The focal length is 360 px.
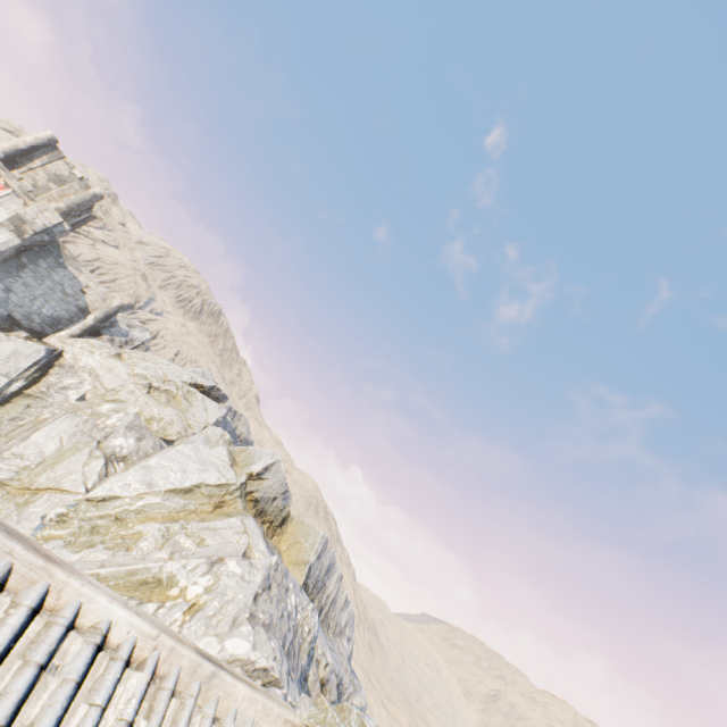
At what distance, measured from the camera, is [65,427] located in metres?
21.5

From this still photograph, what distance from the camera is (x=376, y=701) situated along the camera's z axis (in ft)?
146

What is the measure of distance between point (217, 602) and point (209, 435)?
14684mm

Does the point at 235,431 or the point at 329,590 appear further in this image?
the point at 235,431

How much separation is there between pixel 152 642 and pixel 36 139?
41159mm

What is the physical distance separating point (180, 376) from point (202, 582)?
22.3 m

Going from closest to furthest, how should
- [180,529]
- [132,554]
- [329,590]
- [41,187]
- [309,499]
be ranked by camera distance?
[132,554] → [180,529] → [329,590] → [41,187] → [309,499]

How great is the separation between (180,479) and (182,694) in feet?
70.6

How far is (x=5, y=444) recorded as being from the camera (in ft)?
68.2

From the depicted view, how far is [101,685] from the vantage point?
5.91ft

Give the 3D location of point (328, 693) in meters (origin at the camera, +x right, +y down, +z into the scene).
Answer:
(-1.85, 17.59, 19.38)

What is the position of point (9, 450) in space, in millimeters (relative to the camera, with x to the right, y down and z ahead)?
(-19012, 4669, 19531)

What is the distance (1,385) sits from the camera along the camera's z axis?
22953 mm

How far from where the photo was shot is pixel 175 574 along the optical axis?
13.2 m

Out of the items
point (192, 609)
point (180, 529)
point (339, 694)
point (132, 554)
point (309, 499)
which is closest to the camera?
point (192, 609)

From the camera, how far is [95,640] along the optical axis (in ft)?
6.04

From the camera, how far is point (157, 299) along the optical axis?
7600 cm

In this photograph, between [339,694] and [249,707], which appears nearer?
[249,707]

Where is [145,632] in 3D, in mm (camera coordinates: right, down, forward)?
(-1227, 1516, 2051)

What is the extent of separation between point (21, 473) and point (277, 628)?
1587cm

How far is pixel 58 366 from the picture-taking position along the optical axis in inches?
1040

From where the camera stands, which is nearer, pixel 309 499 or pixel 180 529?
pixel 180 529

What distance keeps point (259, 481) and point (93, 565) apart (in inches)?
383
